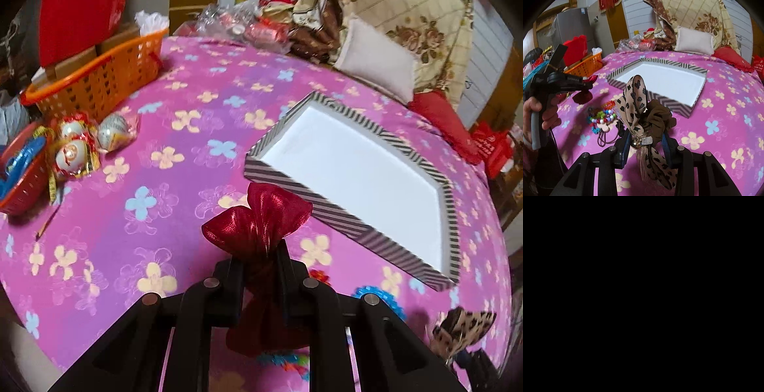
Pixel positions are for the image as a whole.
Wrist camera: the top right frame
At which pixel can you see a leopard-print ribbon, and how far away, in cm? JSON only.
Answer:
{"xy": [634, 105], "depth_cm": 11.4}

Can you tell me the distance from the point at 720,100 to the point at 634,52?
831 mm

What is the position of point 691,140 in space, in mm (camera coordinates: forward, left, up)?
(151, -89, -64)

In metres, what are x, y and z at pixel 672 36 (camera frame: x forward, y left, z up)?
(0.743, -0.302, 0.749)

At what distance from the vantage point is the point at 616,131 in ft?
0.645

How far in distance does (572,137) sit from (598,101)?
15.0 cm

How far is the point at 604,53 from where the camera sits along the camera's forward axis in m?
1.452

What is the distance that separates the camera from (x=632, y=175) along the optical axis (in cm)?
12.4

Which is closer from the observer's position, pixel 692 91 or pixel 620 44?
pixel 692 91

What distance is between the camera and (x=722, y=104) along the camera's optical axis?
0.194 metres

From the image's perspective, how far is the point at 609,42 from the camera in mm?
1233

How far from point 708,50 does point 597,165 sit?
1029 mm

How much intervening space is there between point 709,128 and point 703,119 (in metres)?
0.024

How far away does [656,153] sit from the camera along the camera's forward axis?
3.74 inches

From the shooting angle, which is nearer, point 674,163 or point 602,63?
point 674,163

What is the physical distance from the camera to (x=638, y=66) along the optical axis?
44.2 cm

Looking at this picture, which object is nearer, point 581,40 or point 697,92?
point 697,92

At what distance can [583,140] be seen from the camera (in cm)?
18.6
